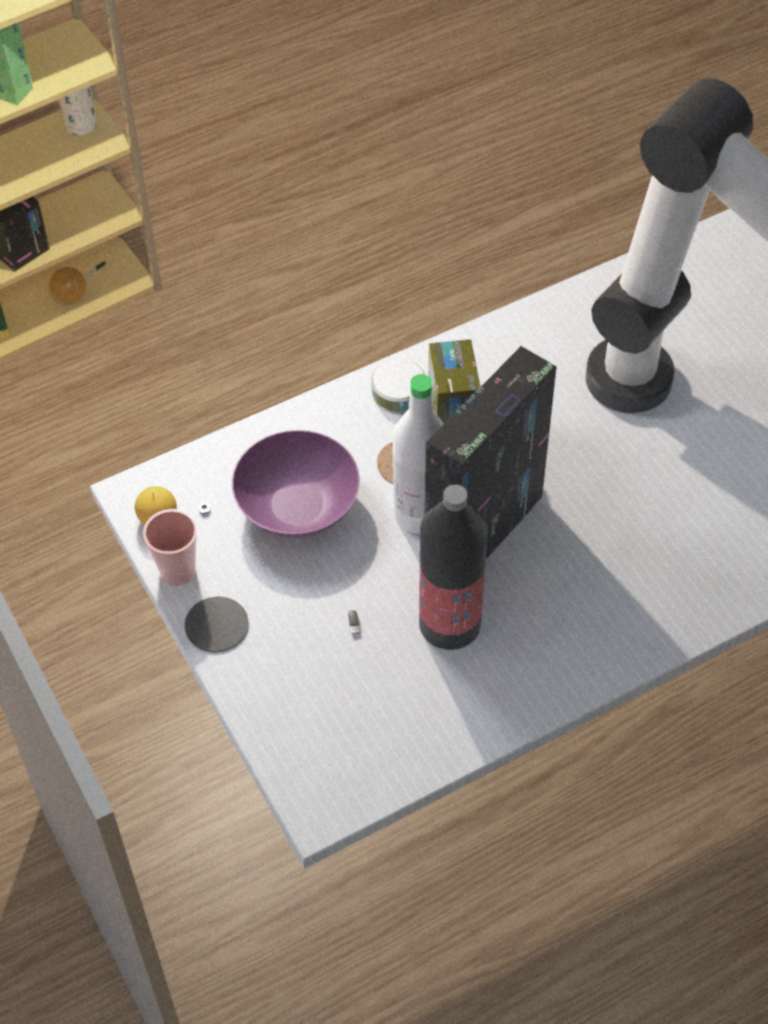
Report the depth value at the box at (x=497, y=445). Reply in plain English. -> The box at (x=497, y=445) has a depth from the camera of 231 cm.
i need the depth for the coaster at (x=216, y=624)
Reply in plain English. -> The photo places the coaster at (x=216, y=624) at a depth of 246 cm.
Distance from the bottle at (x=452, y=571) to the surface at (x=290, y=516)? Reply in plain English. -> The estimated distance from the bottle at (x=452, y=571) to the surface at (x=290, y=516) is 38 cm.
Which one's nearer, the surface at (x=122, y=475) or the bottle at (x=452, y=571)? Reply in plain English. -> Between the surface at (x=122, y=475) and the bottle at (x=452, y=571), the one more in the foreground is the bottle at (x=452, y=571).
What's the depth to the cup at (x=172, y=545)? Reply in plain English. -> The camera sees the cup at (x=172, y=545) at a depth of 251 cm.
